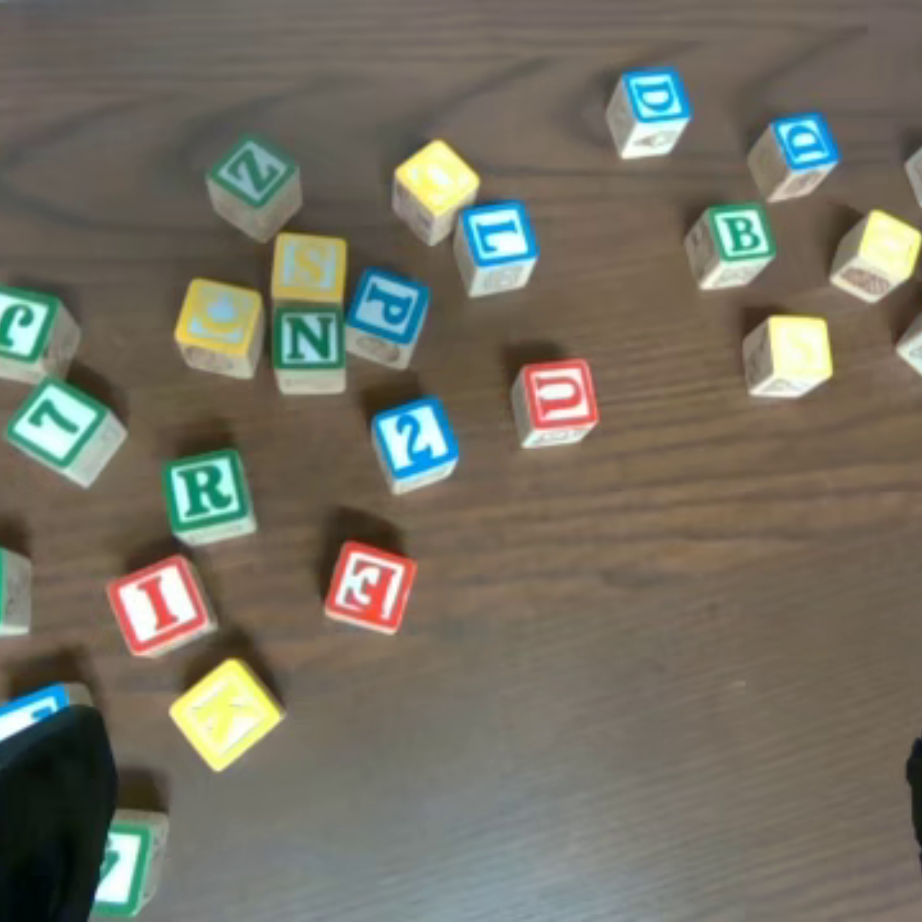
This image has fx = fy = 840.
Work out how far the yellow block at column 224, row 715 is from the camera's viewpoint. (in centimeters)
Estimated at 31.1 cm.
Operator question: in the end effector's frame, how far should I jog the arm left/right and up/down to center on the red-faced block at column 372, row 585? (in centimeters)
Go 5.2 cm to the left and 11.8 cm down.
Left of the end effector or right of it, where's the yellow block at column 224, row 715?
Left, no doubt.
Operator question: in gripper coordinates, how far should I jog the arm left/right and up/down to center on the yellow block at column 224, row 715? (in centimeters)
The sideways and vertical offset from the gripper's axis to the yellow block at column 224, row 715 is 10.5 cm to the left and 15.0 cm down.
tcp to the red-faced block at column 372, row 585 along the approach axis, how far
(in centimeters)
20.5 cm more.
